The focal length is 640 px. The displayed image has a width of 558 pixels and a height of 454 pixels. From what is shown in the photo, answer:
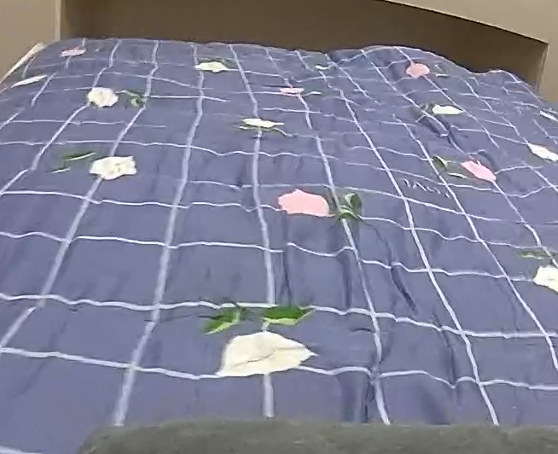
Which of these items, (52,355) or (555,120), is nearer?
(52,355)

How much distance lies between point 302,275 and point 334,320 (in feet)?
0.16

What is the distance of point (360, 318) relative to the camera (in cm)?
37.6

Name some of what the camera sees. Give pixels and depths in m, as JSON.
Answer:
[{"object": "blue checked floral quilt", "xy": [251, 232], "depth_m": 0.455}]

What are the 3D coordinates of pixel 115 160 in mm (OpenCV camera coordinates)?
(-144, -63, 558)

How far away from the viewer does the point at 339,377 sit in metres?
0.32

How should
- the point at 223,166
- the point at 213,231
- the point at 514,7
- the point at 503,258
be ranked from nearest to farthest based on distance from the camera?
the point at 213,231 → the point at 503,258 → the point at 223,166 → the point at 514,7

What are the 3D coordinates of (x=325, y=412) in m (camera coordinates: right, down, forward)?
(0.023, 0.087, 0.293)

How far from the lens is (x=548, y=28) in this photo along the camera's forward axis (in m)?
1.70

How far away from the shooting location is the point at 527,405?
328 mm

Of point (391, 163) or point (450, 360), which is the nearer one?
point (450, 360)

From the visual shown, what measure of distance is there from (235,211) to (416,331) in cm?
17.6

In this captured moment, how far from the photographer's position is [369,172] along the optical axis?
627mm

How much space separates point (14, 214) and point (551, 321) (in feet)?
1.29

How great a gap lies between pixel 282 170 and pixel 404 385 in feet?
0.99

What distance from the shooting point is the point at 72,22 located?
1651 mm

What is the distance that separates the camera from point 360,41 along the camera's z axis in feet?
5.99

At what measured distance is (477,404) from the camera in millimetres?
320
